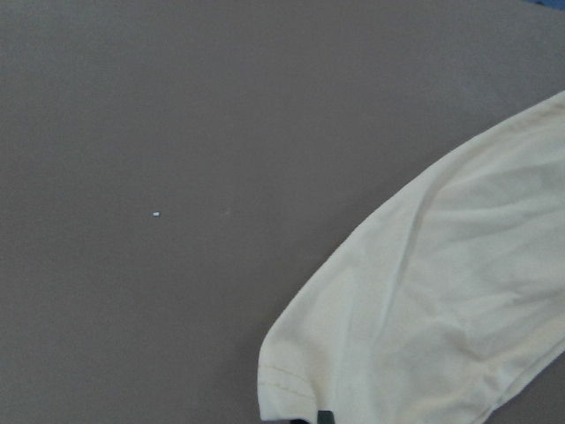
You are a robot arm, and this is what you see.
<question>Let me know the depth of the surface at x=537, y=333.</question>
<answer>Around 7.6 inches</answer>
<question>What distance separates the surface at x=237, y=221 from the camera?</question>
<answer>Around 7.7 inches</answer>
<question>How far would I have to move to get from the surface at x=423, y=188 to the surface at x=133, y=370 in a straight line?</question>
<answer>Around 6.1 inches</answer>
<question>At what distance from the camera does the surface at x=423, y=188 appear?</question>
<answer>Around 7.8 inches</answer>
<question>Check: the surface at x=27, y=101 nearer than 5 inches to camera?</question>
<answer>No</answer>
<question>Compared with the surface at x=133, y=370, is the surface at x=249, y=58 closer to the camera?</question>
<answer>No</answer>
<question>Along the viewing direction, how far away is the surface at x=170, y=315?</question>
<answer>Around 7.2 inches</answer>
